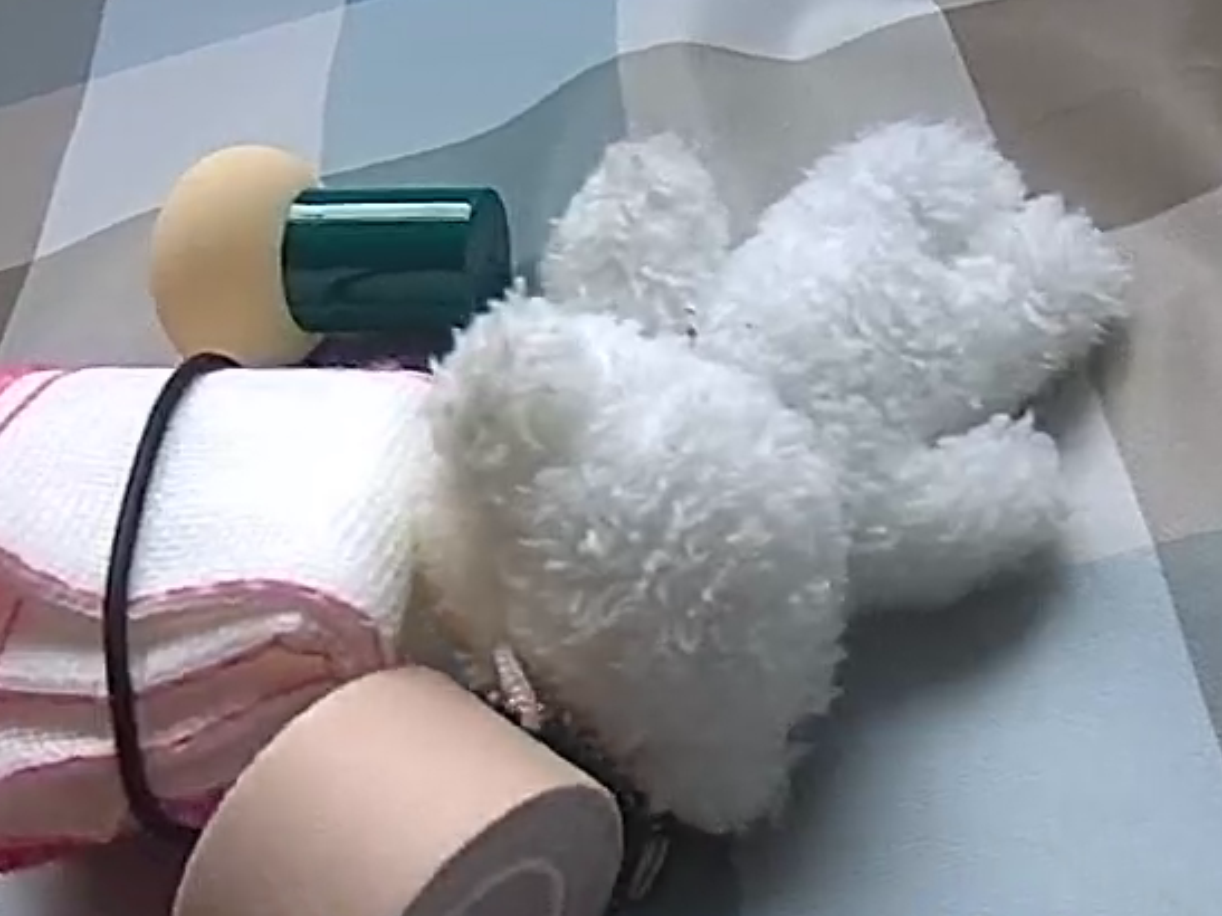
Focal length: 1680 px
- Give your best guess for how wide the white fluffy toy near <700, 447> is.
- 6.9 centimetres
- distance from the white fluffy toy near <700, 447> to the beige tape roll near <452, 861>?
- 5.4 centimetres
